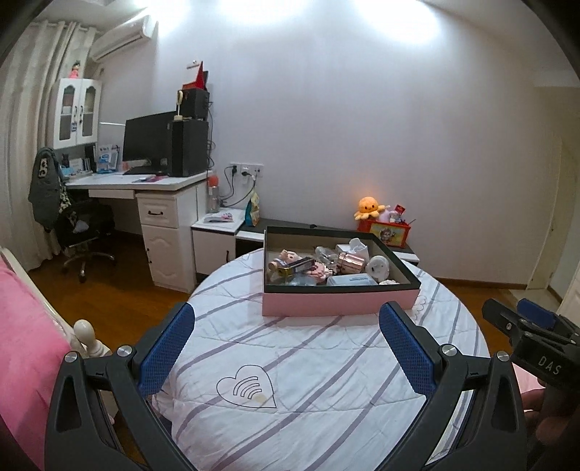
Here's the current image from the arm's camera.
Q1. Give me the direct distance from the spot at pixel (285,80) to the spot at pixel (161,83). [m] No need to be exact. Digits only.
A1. 1.0

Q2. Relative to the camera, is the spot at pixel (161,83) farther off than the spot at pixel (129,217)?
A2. No.

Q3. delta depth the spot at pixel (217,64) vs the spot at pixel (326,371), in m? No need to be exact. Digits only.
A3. 1.0

